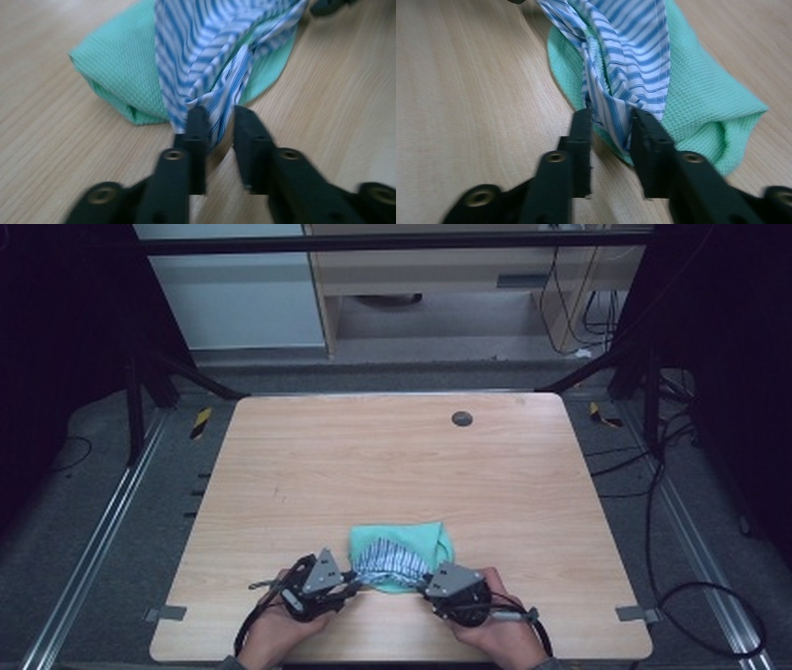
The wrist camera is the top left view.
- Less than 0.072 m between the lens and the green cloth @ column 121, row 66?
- No.
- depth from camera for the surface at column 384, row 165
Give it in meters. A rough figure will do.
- 0.11 m.
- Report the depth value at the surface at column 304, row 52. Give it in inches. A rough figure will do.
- 6 in.
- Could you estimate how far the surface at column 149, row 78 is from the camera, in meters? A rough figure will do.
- 0.12 m.
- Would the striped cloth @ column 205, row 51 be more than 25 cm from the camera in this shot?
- No.
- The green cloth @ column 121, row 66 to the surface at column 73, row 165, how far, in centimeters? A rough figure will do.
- 7 cm.
